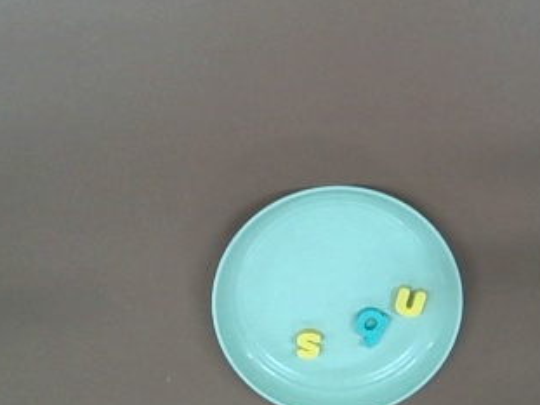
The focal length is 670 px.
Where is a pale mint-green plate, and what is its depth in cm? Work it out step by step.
Position in the image: (292, 381)
Edge pixels: (212, 302), (462, 302)
Size in the image = 462 - 212 = 250 px
Actual size ~ 19.8 cm
Depth = focal length * actual size / size in the image = 670 * 19.8 / 250 = 53.1 cm
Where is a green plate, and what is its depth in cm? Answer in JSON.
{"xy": [292, 261], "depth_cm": 54.2}
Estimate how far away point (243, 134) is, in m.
0.517
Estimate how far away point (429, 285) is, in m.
0.547
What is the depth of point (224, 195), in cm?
52.9
